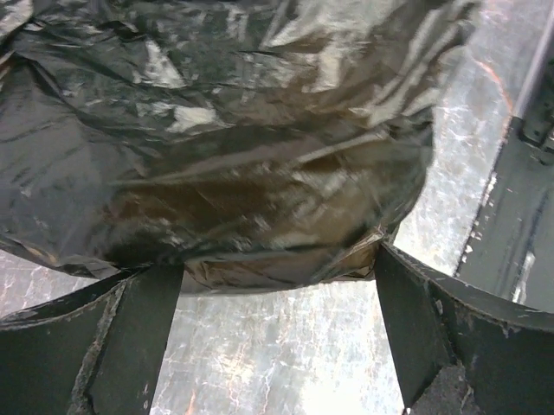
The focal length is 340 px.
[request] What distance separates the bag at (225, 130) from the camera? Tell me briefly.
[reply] The camera is separated from the bag at (225, 130) by 0.107 m.
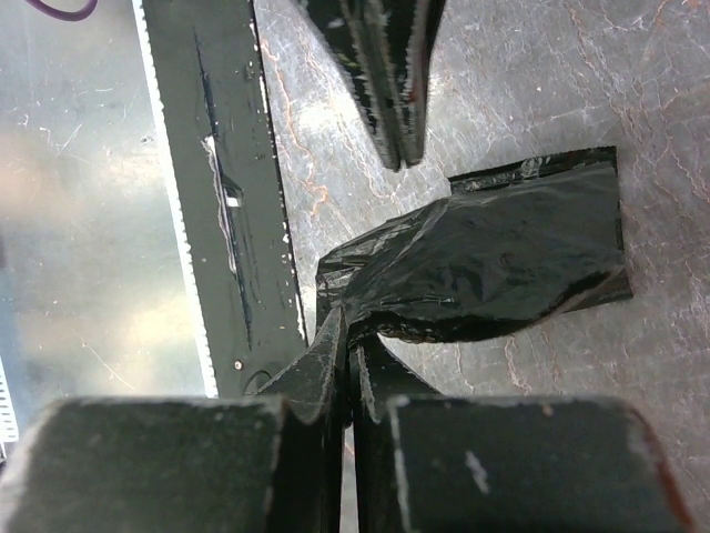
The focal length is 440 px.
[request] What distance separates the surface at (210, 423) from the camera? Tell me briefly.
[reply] The camera is separated from the surface at (210, 423) by 0.033 m.
